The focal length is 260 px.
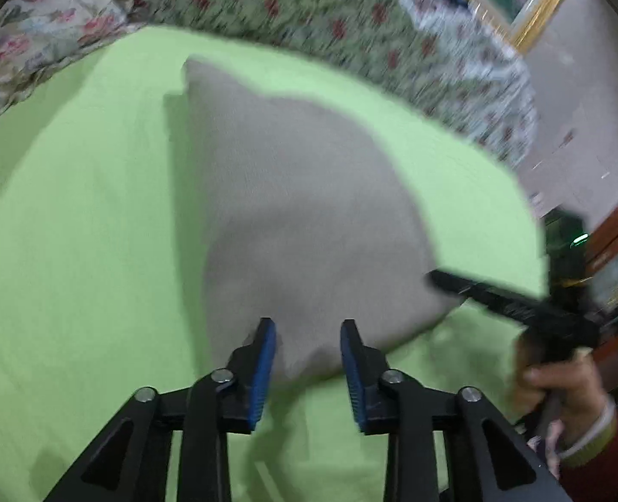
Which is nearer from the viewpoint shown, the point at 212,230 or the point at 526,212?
the point at 212,230

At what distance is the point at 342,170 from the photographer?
204 millimetres

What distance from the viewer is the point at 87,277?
0.418 ft

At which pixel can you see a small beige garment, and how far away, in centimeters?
(295, 209), 16.1 centimeters

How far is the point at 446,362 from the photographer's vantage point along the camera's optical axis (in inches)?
8.46

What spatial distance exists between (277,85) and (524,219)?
75.4 centimetres

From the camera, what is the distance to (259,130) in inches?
7.05

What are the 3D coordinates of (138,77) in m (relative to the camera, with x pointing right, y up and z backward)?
(-0.228, 0.236, -0.247)

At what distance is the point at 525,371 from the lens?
166 millimetres

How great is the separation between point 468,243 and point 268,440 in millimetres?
380

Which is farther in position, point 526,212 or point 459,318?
point 526,212

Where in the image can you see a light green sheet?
(77,249)

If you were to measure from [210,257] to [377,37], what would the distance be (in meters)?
0.580

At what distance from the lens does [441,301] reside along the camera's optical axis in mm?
214

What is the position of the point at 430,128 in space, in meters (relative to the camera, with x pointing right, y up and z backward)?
(0.312, 0.319, -0.588)

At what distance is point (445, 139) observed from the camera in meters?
0.596

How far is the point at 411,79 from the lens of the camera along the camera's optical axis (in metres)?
0.516

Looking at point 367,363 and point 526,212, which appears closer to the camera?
point 367,363

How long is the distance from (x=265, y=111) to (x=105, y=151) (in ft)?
0.506
